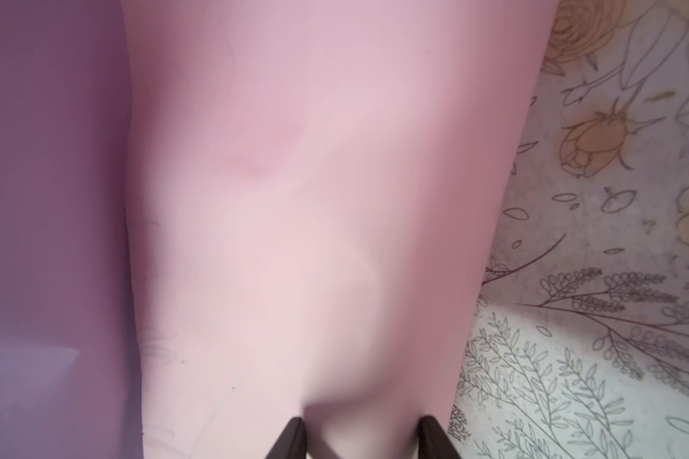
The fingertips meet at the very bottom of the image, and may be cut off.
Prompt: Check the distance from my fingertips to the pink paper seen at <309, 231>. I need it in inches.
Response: 2.4 in

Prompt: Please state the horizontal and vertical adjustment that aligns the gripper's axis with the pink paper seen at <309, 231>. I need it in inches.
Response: left: 0.5 in, then up: 2.3 in

